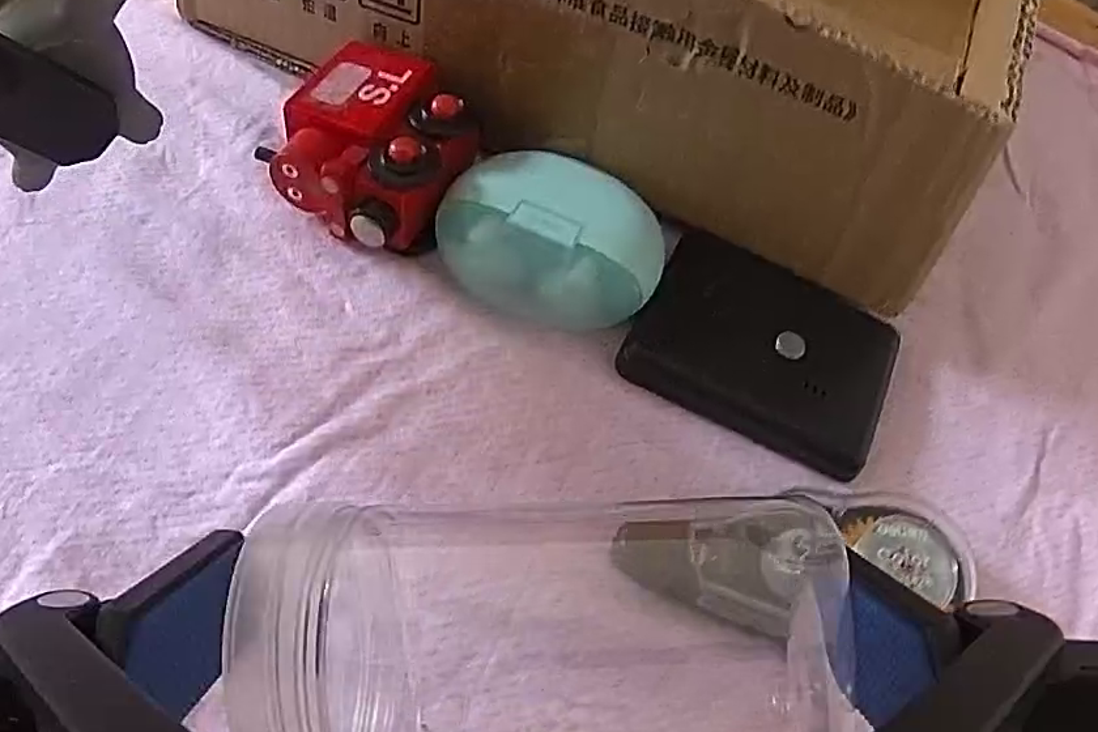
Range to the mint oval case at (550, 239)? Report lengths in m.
0.239 m
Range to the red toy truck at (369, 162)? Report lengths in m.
0.241 m
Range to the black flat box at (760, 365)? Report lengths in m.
0.241 m
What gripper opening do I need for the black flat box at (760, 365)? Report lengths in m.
0.066 m
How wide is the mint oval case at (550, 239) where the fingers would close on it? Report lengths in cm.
5.8 cm
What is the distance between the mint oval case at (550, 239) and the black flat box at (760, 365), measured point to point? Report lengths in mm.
61 mm
